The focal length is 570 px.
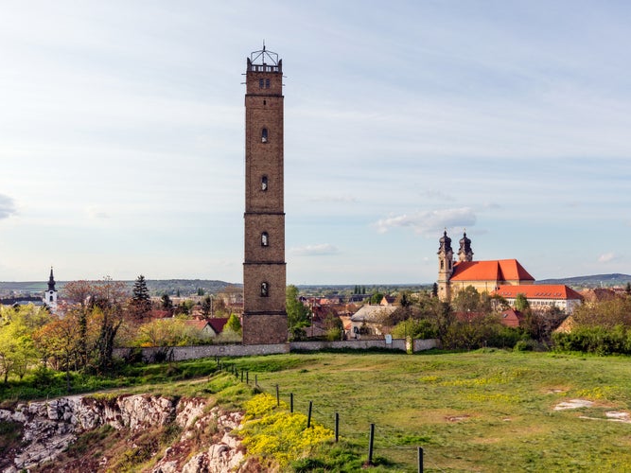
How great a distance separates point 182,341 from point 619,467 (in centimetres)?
3707

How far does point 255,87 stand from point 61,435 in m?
27.4

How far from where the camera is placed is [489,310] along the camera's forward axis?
7181 cm

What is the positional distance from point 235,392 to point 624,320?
41980 mm

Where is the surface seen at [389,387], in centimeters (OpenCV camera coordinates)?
(354, 725, 2724)

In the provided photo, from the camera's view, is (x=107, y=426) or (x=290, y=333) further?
(x=290, y=333)

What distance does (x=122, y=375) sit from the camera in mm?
36732

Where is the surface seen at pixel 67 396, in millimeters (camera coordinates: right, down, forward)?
(-14020, 9066, 31669)

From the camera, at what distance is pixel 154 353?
40.0m

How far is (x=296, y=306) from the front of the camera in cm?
6715

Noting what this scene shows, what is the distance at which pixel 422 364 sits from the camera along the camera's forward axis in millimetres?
34526

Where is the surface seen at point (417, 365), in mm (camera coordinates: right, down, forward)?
(6165, 7801, 34300)

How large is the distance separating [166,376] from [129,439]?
897 centimetres

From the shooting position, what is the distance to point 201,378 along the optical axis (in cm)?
3460

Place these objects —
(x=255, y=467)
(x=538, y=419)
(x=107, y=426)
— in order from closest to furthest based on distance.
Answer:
(x=255, y=467), (x=538, y=419), (x=107, y=426)

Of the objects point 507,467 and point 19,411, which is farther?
point 19,411

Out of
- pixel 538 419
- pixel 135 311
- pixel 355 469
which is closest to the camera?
pixel 355 469

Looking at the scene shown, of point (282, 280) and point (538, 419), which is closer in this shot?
point (538, 419)

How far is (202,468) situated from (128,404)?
37.3ft

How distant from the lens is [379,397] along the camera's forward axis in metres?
24.2

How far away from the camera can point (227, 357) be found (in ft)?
134

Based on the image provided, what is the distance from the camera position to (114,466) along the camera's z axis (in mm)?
24222

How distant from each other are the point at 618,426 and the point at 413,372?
15463mm
